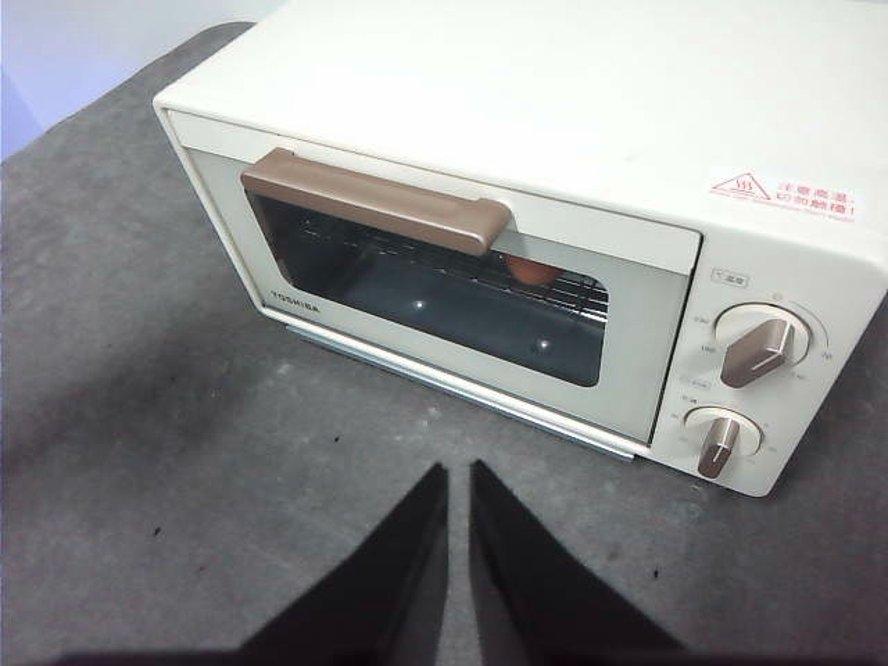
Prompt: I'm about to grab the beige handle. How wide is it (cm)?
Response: About 2.3 cm.

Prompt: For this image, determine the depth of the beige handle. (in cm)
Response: The depth is 26.7 cm.

